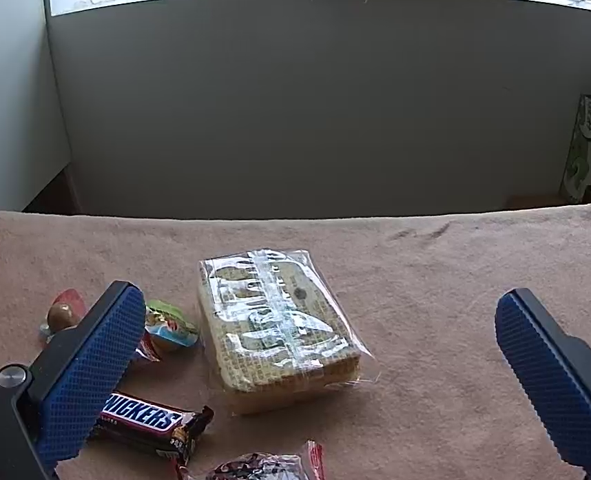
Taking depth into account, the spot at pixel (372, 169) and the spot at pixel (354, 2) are 33.1 cm apart.
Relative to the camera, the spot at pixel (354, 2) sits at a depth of 64.3 cm.
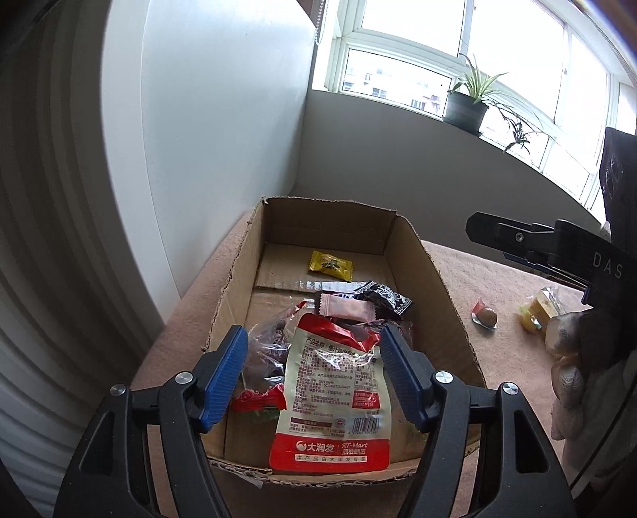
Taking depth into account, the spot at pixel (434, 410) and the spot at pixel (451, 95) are 84.1 cm apart.
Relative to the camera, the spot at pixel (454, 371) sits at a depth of 14.7 cm.
